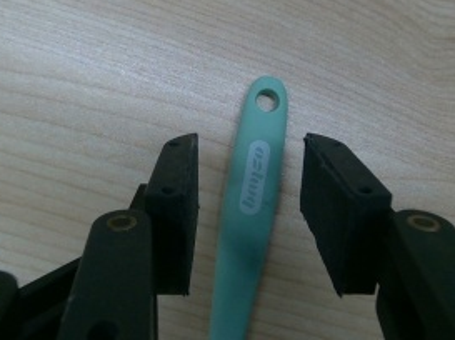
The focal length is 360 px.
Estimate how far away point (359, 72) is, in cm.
12.9
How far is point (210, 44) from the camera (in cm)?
12.9
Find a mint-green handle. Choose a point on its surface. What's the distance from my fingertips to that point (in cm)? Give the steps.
Where the fingertips would meet: pixel (249, 160), depth ≈ 11.2 cm
Mint-green handle: pixel (257, 155), depth ≈ 12.0 cm
Forward = object depth - fingertip depth = 12.0 - 11.2 = 0.8 cm
Right of the fingertips ≈ 0.3 cm
Down from the fingertips ≈ -0.1 cm
Total distance = √(forward² + right² + down²) = √(0.8² + 0.3² + (-0.1)²) = 0.9 cm
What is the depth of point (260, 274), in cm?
12.6
